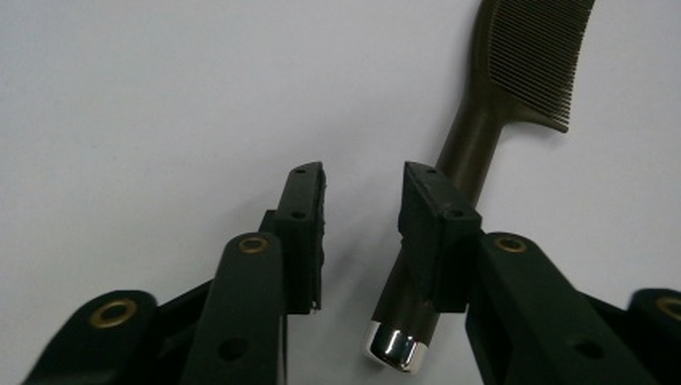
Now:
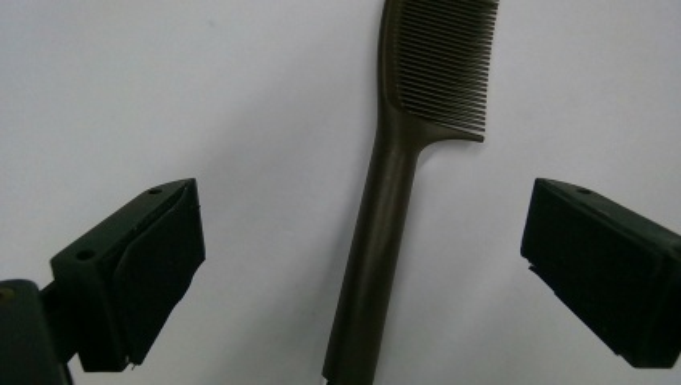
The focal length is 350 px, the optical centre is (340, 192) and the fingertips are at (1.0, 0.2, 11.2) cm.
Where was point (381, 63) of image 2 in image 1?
[474, 44]
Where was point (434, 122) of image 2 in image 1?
[521, 101]
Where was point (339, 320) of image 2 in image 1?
[398, 268]
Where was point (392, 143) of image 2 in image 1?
[482, 105]
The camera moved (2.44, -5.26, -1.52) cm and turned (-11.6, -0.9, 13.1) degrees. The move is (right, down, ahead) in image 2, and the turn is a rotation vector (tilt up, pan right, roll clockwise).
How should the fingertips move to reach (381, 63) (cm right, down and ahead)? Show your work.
In image 1: (474, 44)
Lens distortion: small
Corrected for the turn = (474, 44) rotated by (11.6, 0.9, -13.1) degrees = (447, -82)
Disparity in y = -82 - 63 = -145 px
Pixels from centre = -82 - 192 = -274 px
Depth = (focal length · move down - pixels from centre · move ahead) / disparity = (350 · (-5.26) - (-274) · (-1.52)) / (-145) = (-1841 - 416.48) / (-145) = -2257.48 / (-145) = 15.6 cm
Right of the camera = (x - centre x) · depth / focal length = (381 - 340) · 15.6 / 350 = 1.8 cm
Down from the camera = (y - centre y) · depth / focal length = (63 - 192) · 15.6 / 350 = -5.7 cm
From the fingertips = (right, down, depth) - fingertips = (1.8, -5.7, 15.6) - (1.0, 0.2, 11.2) = (0.8, -5.9, 4.4) cm
Between the fingers? no
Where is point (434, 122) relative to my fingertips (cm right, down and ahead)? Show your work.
In image 1: (521, 101)
Lens distortion: small
Corrected for the turn = (521, 101) rotated by (11.6, 0.9, -13.1) degrees = (508, -26)
Disparity in y = -26 - 122 = -148 px
Pixels from centre = -26 - 192 = -218 px
Depth = (focal length · move down - pixels from centre · move ahead) / disparity = (350 · (-5.26) - (-218) · (-1.52)) / (-148) = (-1841 - 331.36) / (-148) = -2172.36 / (-148) = 14.7 cm
Right of the camera = (x - centre x) · depth / focal length = (434 - 340) · 14.7 / 350 = 3.9 cm
Down from the camera = (y - centre y) · depth / focal length = (122 - 192) · 14.7 / 350 = -2.9 cm
From the fingertips = (right, down, depth) - fingertips = (3.9, -2.9, 14.7) - (1.0, 0.2, 11.2) = (2.9, -3.1, 3.5) cm
Between the fingers? no
